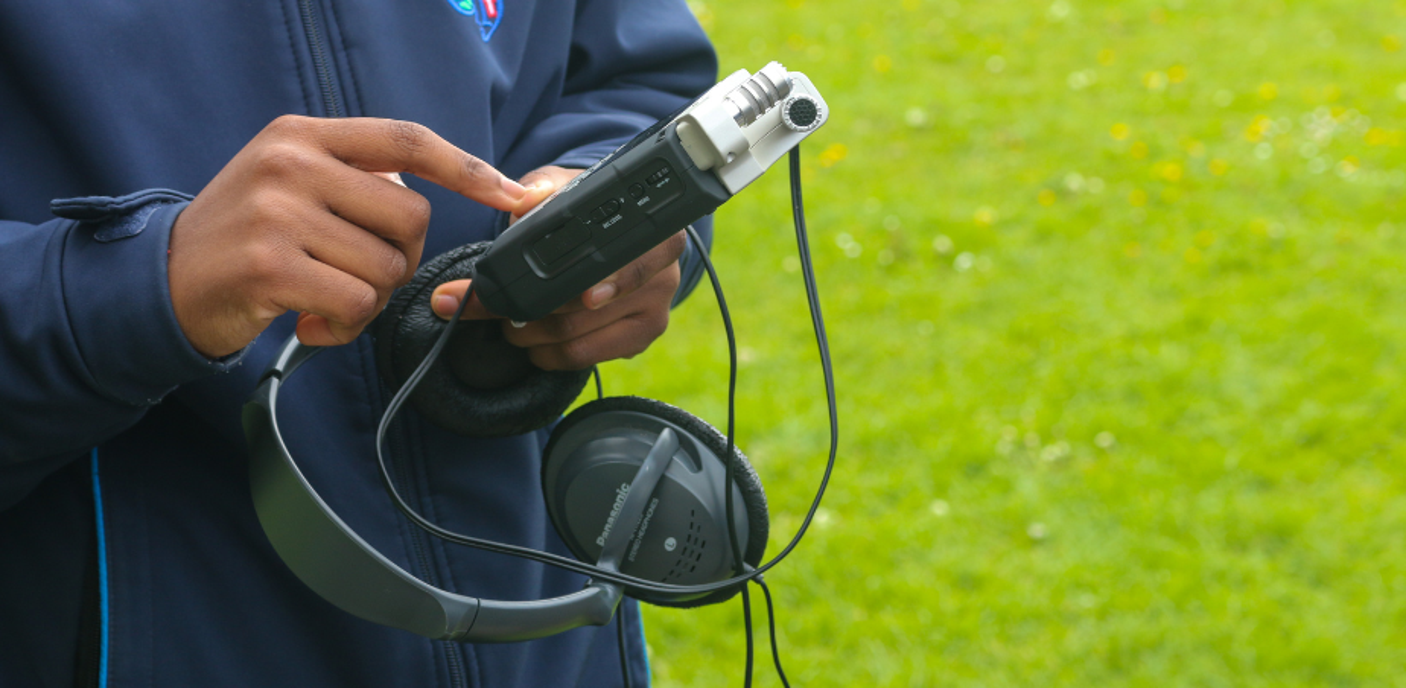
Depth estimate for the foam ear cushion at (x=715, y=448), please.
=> 58.3 cm
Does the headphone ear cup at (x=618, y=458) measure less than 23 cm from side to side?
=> yes
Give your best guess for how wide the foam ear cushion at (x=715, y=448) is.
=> 9.3 cm
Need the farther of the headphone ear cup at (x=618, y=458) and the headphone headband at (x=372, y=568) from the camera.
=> the headphone ear cup
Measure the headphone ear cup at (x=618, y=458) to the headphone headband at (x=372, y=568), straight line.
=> 12.0 cm
